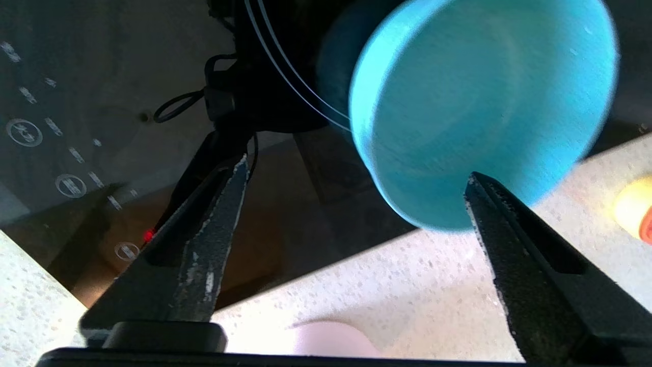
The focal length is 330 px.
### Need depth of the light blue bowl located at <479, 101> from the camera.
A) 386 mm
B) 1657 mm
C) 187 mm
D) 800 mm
C)

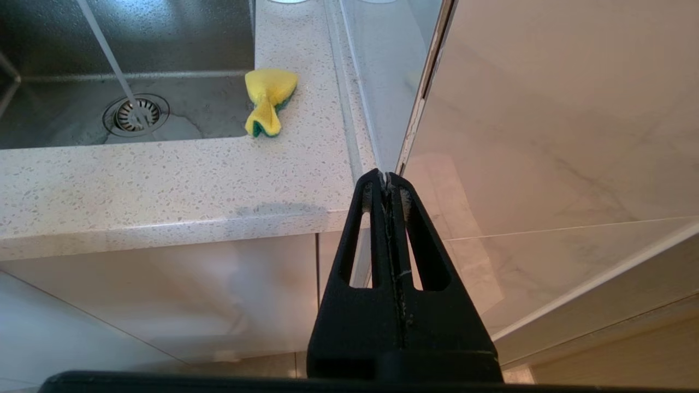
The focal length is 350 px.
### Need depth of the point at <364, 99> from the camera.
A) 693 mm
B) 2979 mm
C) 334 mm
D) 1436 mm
C)

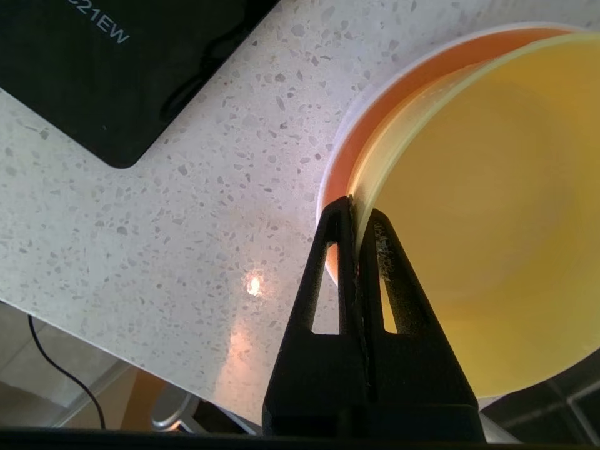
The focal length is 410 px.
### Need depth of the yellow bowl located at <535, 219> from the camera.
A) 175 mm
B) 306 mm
A)

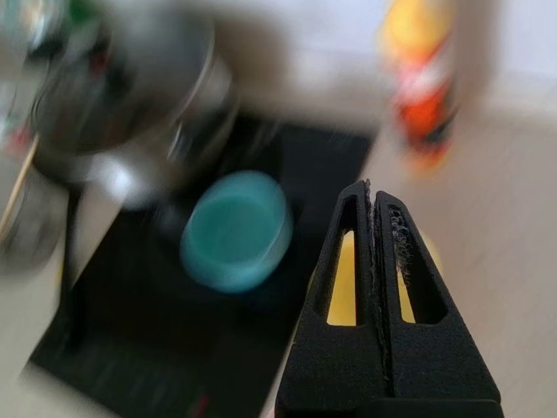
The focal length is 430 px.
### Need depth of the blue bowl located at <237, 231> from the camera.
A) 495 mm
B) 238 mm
A)

